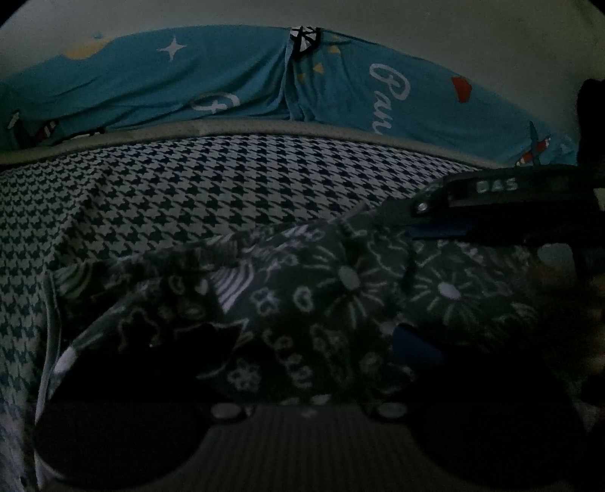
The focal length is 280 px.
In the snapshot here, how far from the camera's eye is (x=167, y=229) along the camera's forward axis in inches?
9.23

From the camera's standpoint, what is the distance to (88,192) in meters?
0.241

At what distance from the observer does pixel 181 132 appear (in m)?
0.360

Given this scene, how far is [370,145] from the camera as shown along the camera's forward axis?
0.416m

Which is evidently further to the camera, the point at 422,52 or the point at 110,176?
the point at 422,52

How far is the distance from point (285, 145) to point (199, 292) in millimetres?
272

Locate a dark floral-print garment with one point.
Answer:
(340,288)

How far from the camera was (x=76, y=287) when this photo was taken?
0.432 feet

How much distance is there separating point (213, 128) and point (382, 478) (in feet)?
1.429

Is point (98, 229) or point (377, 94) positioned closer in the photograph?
point (98, 229)

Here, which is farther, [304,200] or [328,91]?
[328,91]

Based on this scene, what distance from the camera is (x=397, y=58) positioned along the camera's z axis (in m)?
0.391

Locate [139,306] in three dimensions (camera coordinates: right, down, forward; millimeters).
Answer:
(-97, 27, 140)

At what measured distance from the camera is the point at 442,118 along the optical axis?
45.5cm

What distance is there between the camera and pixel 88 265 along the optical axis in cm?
14.4

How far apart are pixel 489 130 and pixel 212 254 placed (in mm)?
635

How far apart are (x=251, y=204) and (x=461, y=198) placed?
0.640ft

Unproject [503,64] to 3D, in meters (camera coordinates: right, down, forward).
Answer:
(0.499, -0.498, 0.454)

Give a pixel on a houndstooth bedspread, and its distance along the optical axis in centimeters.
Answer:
[197,182], 28.5 centimeters
